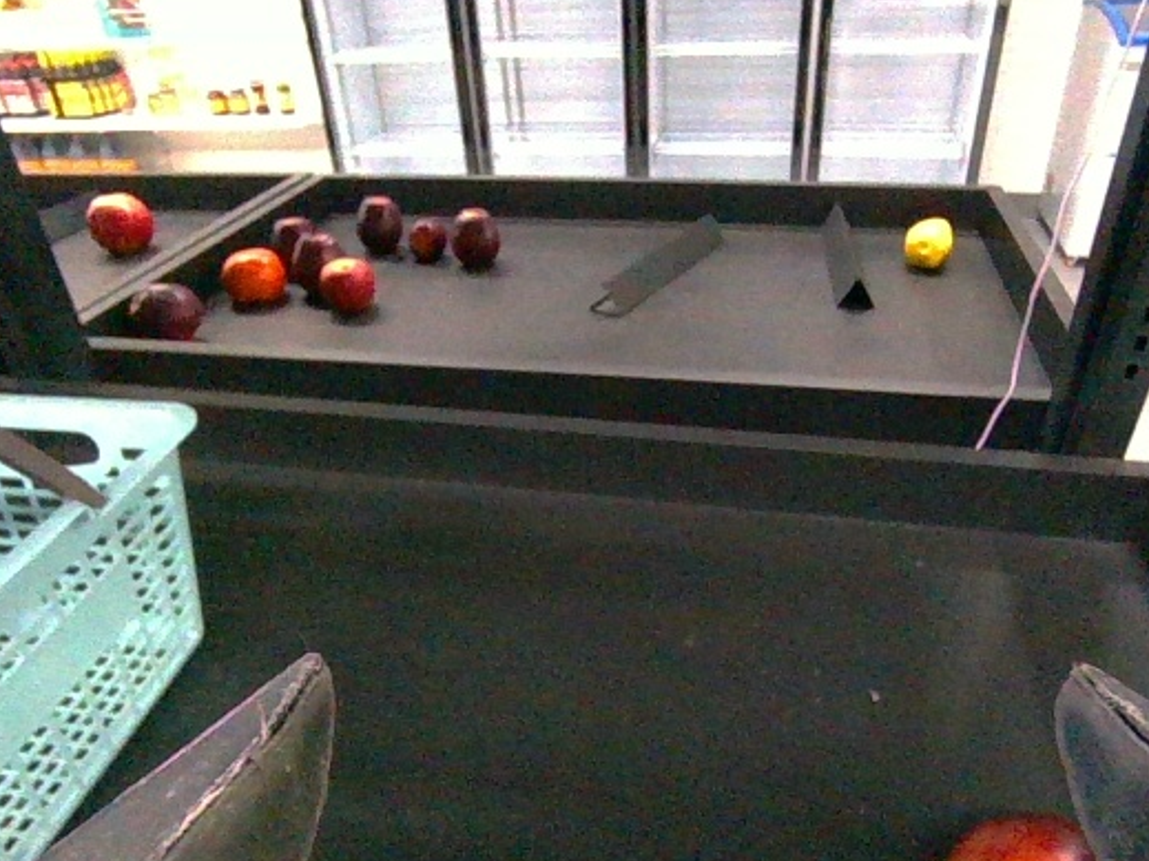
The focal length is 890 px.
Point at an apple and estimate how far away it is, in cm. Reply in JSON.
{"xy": [118, 218], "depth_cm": 143.9}
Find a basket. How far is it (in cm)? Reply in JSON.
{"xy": [63, 618], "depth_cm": 48.5}
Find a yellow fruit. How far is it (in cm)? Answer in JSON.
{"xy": [928, 240], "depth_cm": 128.3}
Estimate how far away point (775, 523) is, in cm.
79.5
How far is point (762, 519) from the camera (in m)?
0.798
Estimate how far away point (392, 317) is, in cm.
120.0
